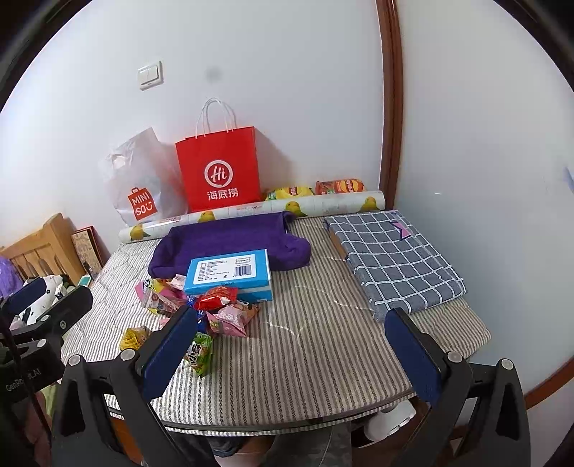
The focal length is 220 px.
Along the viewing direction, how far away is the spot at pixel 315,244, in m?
0.544m.

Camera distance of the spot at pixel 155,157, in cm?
52.4cm.

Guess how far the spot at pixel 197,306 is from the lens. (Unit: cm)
31.4cm.

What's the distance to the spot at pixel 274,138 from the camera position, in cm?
66.2cm.

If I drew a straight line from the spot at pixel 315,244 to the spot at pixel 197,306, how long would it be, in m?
0.324m.

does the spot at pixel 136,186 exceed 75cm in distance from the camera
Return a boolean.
False

